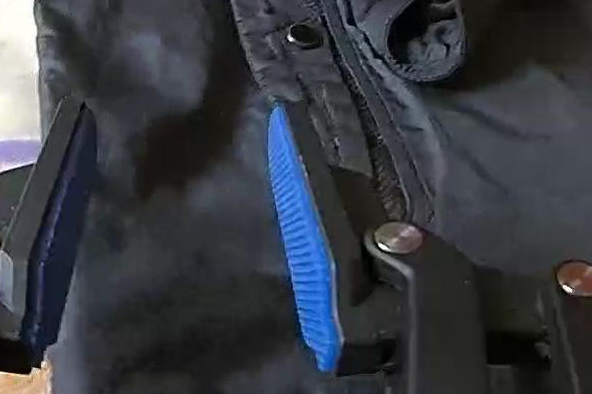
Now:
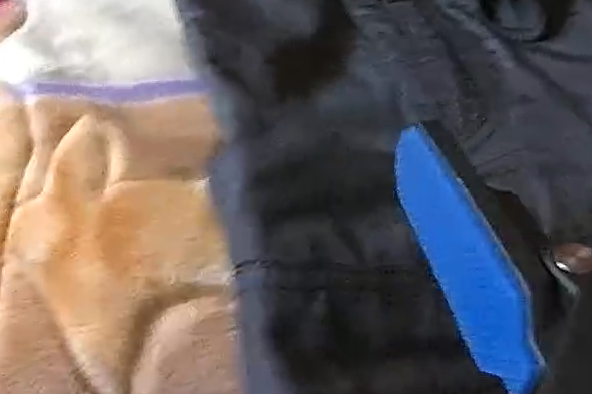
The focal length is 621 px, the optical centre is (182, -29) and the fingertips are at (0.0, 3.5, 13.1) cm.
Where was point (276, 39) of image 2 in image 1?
[149, 110]
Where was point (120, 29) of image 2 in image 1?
out of view
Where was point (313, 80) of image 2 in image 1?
[190, 165]
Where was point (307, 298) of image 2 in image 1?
out of view
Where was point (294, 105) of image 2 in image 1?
[161, 202]
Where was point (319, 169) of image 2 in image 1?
[179, 305]
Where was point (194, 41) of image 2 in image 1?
[48, 100]
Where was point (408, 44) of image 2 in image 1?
[314, 116]
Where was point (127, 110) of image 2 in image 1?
out of view
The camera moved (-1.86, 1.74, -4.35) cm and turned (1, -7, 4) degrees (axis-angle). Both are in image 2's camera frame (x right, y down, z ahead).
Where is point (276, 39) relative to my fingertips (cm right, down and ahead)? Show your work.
In image 1: (149, 110)
Lens distortion: small
With the camera's turn undone = (149, 110) rotated by (-1, 7, -4) degrees = (235, 121)
Parallax in y = 121 − 39 = 82 px
Pixels from centre = 121 − (-29) = 150 px
Depth = (focal length × move down − pixels from centre × move ahead) / parallax = (621 × 1.74 − 150 × (-4.35)) / 82 = (1080.54 − (-652.5)) / 82 = 1733.04 / 82 = 21.1 cm
Right of the camera = (x − centre x) × depth / focal length = (276 − 182) × 21.1 / 621 = 3.2 cm
Down from the camera = (y − centre y) × depth / focal length = (39 − (-29)) × 21.1 / 621 = 2.3 cm
Offset = (right, down, depth) − fingertips = (3.2, 2.3, 21.1) − (0.0, 3.5, 13.1) = (3.2, -1.2, 8.0) cm
Between the fingers? no
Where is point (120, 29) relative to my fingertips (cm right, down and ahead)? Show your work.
In image 1: out of view, so can't triangulate
Depth by eye ≈ 26.5 cm
Right of the camera = (x − centre x) × depth / focal length = (120 − 182) × 26.5 / 621 = -2.6 cm
Down from the camera = (y − centre y) × depth / focal length = (29 − (-29)) × 26.5 / 621 = 2.5 cm
Offset = (right, down, depth) − fingertips = (-2.6, 2.5, 26.5) − (0.0, 3.5, 13.1) = (-2.6, -1.0, 13.4) cm
Between the fingers? no
